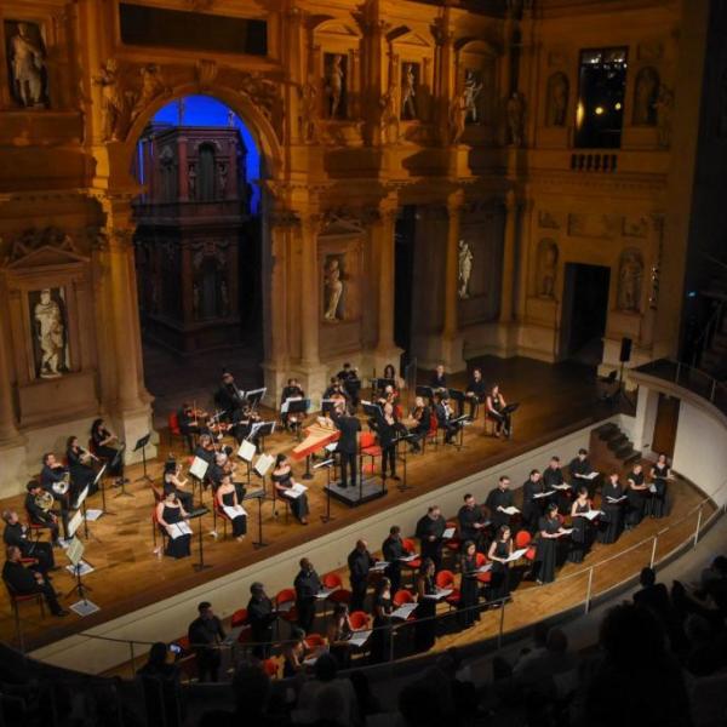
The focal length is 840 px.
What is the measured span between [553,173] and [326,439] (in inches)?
460

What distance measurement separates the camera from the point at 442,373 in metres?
19.0

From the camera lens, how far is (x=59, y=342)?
15.9m

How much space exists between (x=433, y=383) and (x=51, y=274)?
867cm

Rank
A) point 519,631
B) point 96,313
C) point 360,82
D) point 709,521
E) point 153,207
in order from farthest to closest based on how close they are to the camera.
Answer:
1. point 153,207
2. point 360,82
3. point 96,313
4. point 709,521
5. point 519,631

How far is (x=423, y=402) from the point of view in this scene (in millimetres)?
17625

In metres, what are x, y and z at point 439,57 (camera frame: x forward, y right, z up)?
(21.03, 1.91, 7.70)

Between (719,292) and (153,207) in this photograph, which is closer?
(719,292)

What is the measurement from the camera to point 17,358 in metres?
15.3

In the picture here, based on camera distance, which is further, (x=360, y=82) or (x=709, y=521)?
(x=360, y=82)

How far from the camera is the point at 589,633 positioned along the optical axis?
9.67 meters

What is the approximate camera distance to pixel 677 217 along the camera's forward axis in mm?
19688

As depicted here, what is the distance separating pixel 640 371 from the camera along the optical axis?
18.7 meters

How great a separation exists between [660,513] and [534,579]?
3.81m

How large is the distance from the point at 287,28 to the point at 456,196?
635 centimetres

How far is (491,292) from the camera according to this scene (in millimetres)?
24562

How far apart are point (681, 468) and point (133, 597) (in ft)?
39.4

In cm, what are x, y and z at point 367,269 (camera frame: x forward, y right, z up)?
(2106, 11, 237)

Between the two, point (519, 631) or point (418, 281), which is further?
point (418, 281)

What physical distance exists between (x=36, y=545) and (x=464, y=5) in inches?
655

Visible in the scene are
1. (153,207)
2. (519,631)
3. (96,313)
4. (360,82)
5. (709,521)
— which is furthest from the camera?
(153,207)

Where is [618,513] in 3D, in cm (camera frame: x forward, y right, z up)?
(1568, 479, -281)

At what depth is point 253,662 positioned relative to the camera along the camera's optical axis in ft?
30.2
